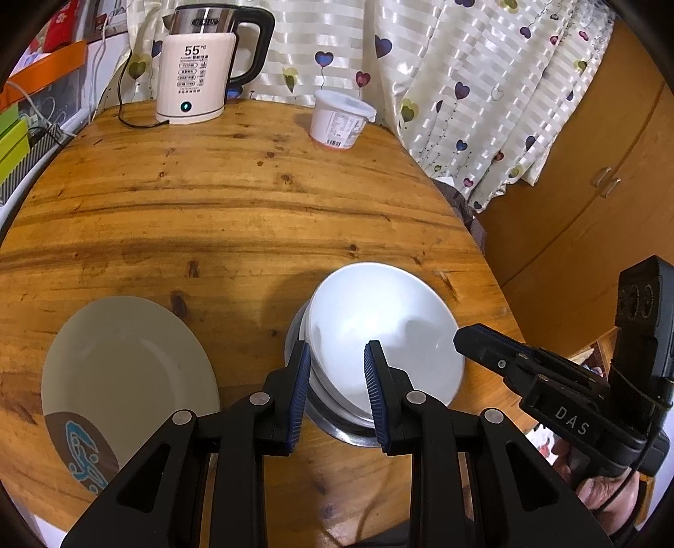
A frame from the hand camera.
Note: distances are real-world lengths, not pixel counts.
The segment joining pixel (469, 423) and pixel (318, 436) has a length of 13.9 cm.
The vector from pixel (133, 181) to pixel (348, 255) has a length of 29.6 cm.
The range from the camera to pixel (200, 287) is 20.6 cm.
